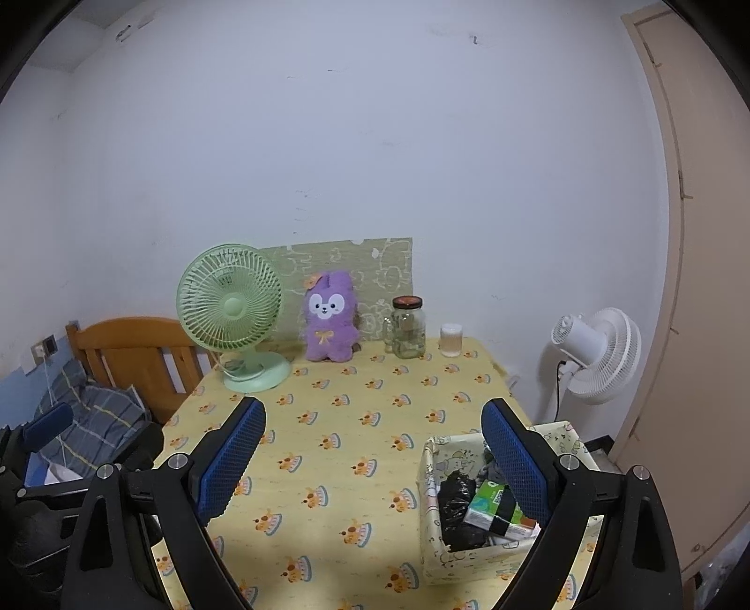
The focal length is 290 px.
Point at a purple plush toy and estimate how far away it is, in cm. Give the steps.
Location: (329, 303)
Edges: (328, 272), (333, 360)
Span in the image = √((333 - 328)² + (360 - 272)²) = 88 px
Real span ≈ 22.3 cm
Distance from the camera = focal length × real span / span in the image = 290 × 22.3 / 88 = 73.5 cm
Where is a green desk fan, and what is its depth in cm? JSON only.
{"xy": [230, 295], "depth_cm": 48.1}
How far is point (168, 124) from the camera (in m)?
0.568
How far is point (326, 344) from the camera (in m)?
0.695
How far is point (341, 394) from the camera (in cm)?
58.1
